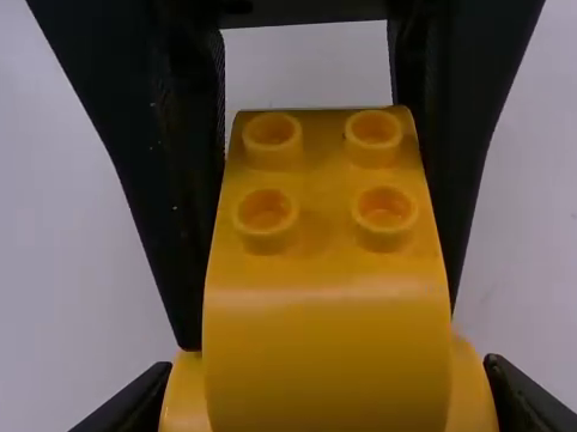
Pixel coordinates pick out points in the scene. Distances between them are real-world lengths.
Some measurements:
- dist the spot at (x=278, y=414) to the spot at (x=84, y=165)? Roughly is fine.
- 13 cm.
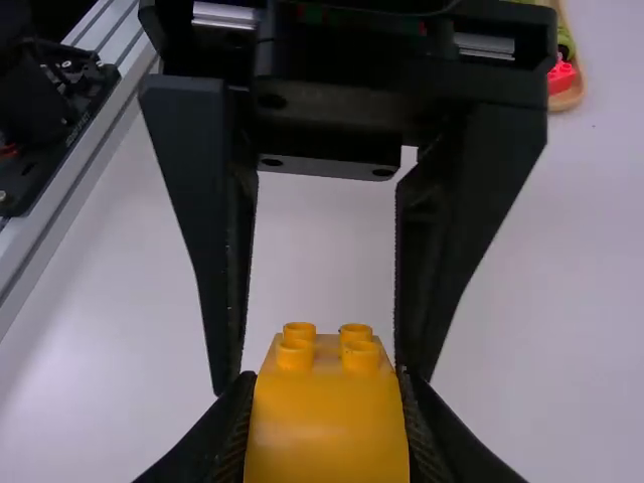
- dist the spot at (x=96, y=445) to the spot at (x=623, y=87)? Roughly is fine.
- 55 cm.
